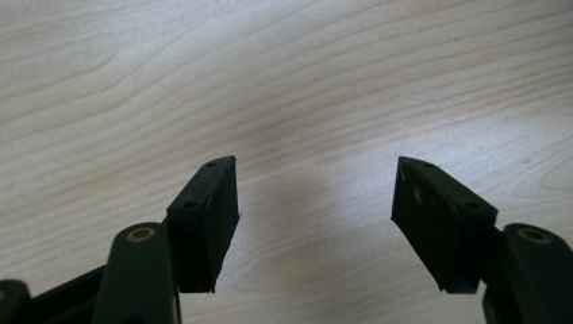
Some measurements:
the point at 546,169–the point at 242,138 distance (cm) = 16.1
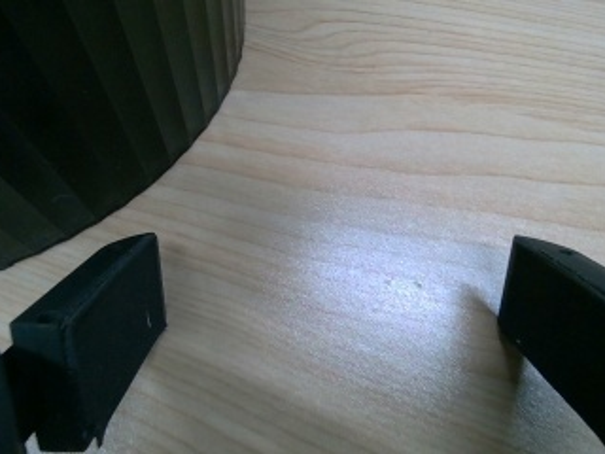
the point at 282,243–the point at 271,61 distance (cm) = 7.1
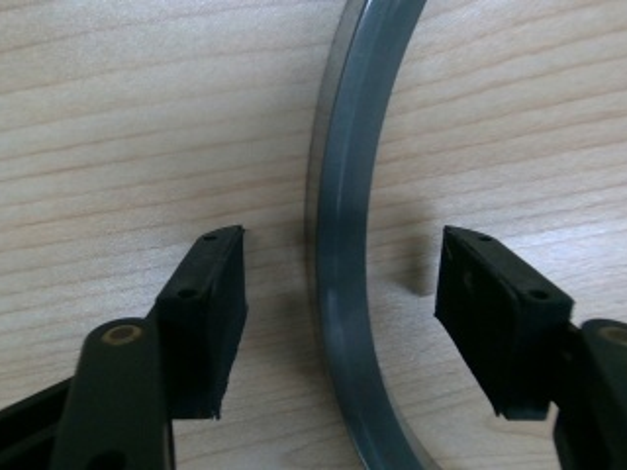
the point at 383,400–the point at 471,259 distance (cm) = 4.2
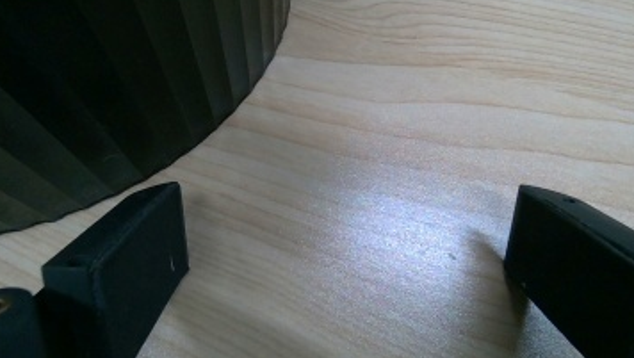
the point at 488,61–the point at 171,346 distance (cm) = 13.0
